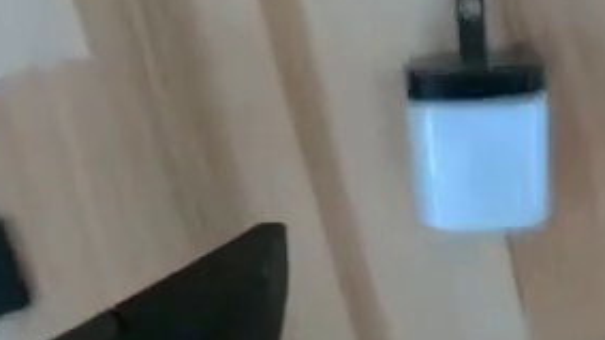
- camera to the surface at (588, 193) distance pls
(A) 6.4 inches
(B) 3.5 inches
- (A)
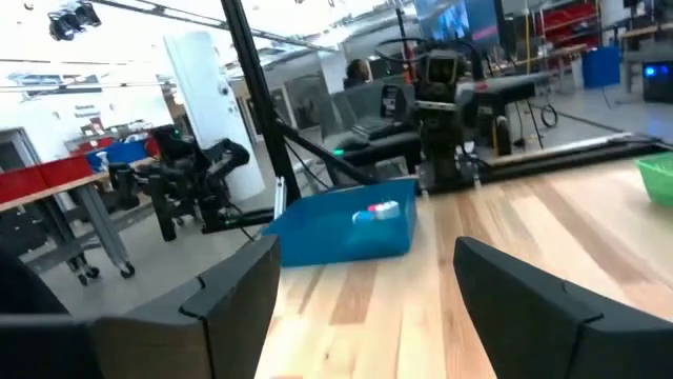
- camera to the surface at (72, 255) distance pls
(A) 250.5 inches
(B) 130.0 inches
- (B)
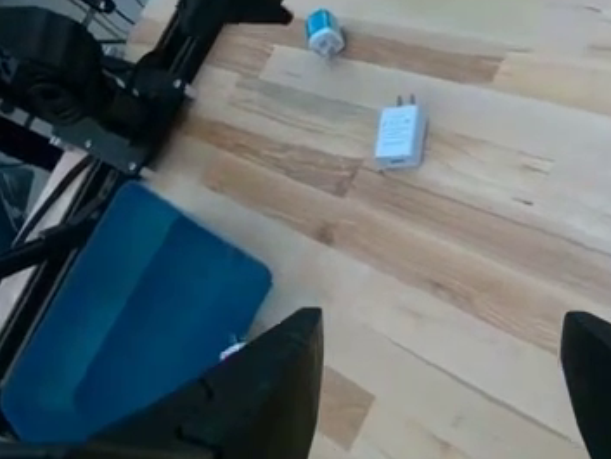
- camera to the surface at (553, 433) distance pls
(A) 9.2 inches
(B) 13.5 inches
- (B)
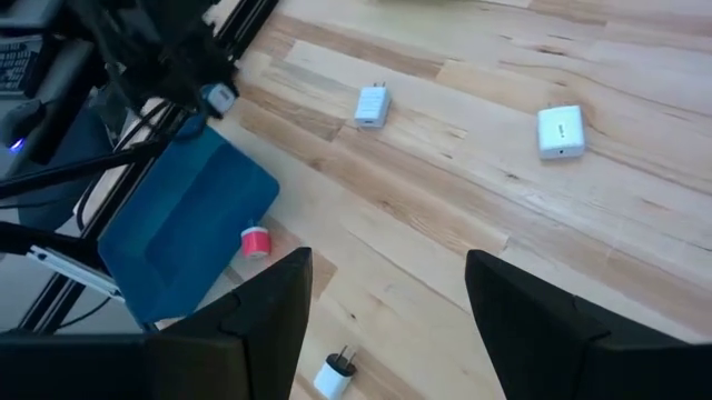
- camera to the surface at (39, 186) distance pls
(A) 35.4 inches
(B) 20.2 inches
(C) 61.8 inches
- (B)
